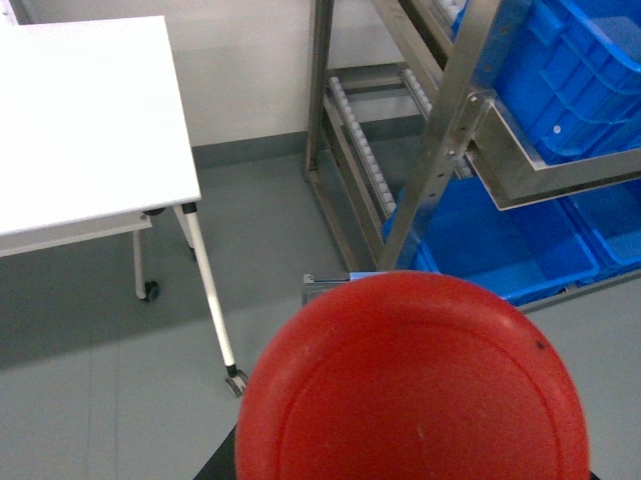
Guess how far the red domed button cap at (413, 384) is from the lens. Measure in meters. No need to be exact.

0.07

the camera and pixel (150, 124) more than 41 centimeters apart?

Yep

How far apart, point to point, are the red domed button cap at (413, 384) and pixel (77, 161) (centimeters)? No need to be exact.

60

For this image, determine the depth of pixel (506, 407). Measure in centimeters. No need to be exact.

7

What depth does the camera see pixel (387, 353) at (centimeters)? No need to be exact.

7

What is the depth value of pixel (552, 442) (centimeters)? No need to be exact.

6

